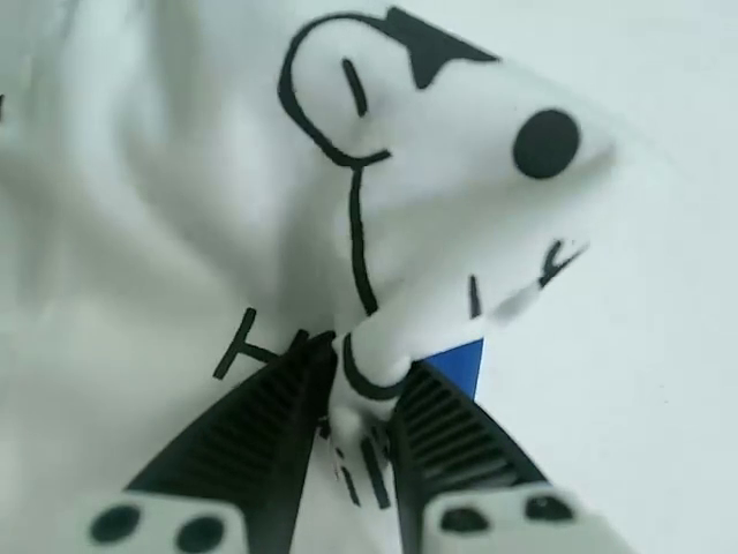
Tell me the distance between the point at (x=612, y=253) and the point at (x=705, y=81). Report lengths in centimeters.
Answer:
~10 cm.
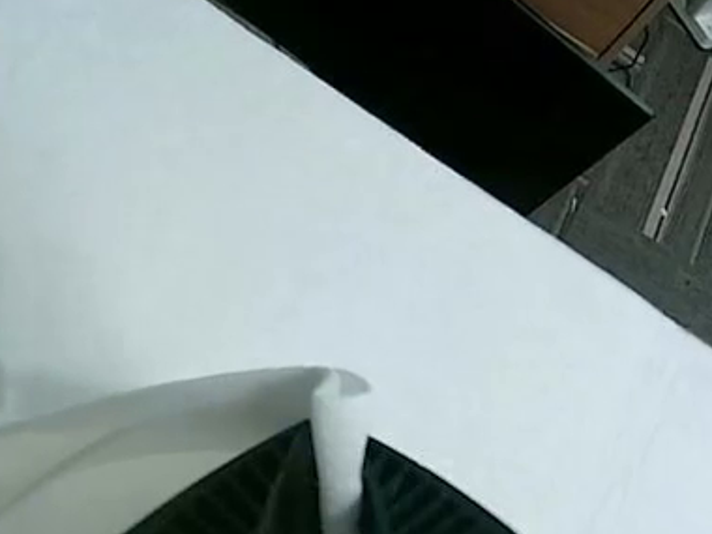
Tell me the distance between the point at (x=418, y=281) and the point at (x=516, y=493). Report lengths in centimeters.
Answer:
~10 cm.
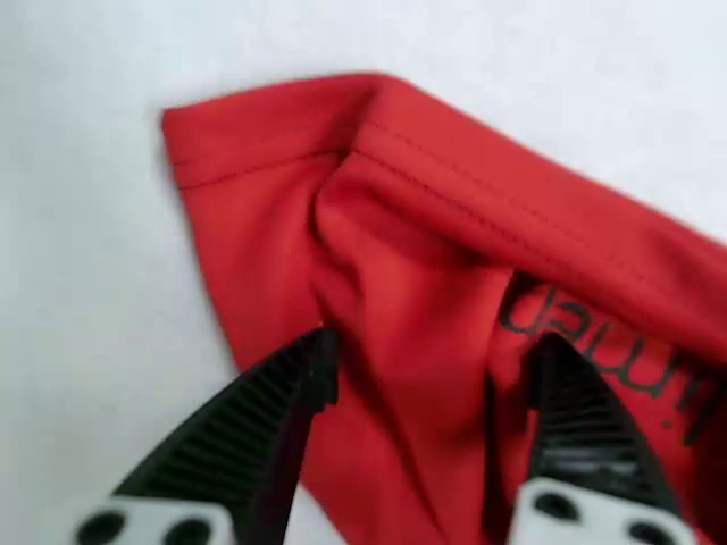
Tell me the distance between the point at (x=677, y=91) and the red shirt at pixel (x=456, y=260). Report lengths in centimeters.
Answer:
~7 cm.
